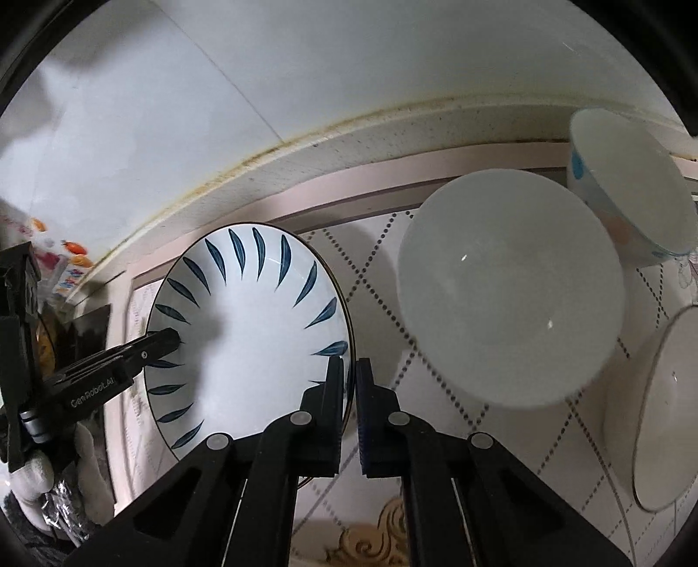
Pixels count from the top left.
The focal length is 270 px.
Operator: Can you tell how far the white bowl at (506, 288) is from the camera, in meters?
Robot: ~0.149 m.
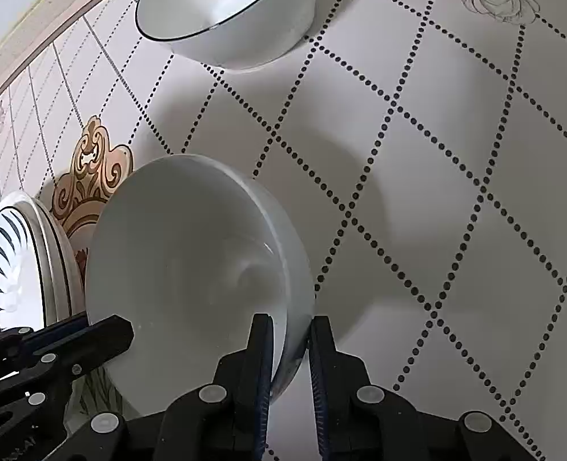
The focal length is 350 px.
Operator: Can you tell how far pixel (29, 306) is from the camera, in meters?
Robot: ~0.246 m.
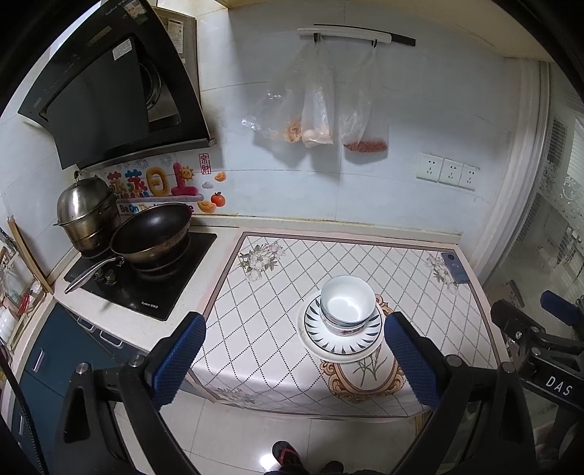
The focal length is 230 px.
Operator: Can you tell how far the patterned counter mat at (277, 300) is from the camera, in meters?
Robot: ~0.594 m.
